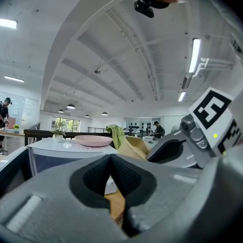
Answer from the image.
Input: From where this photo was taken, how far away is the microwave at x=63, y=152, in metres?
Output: approx. 0.218 m
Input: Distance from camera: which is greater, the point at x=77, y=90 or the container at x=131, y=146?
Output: the point at x=77, y=90
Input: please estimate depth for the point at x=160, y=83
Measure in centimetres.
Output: approx. 348.6 cm
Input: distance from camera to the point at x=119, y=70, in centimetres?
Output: approx. 281.9 cm
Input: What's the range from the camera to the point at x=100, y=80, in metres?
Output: approx. 3.527 m
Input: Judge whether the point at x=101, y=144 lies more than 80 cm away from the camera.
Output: no
